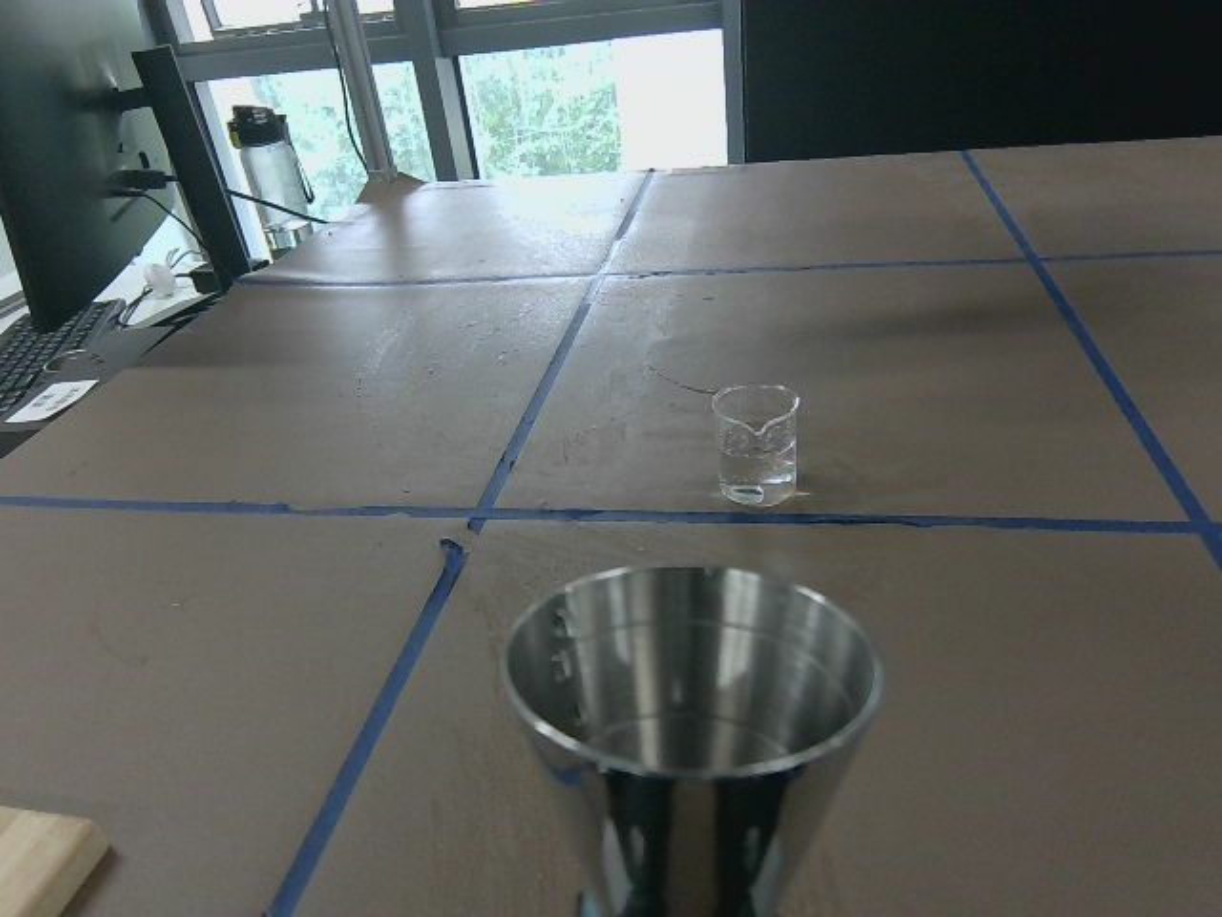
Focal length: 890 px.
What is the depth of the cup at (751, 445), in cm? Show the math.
True size ≈ 4.4 cm
Opposite edges: (718, 445), (795, 445)
Size in the image = 795 - 718 = 77 px
Depth = focal length * true size / size in the image = 890 * 4.4 / 77 = 50.9 cm
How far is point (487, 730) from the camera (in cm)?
39.8
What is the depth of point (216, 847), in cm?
36.0
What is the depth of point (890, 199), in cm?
98.3
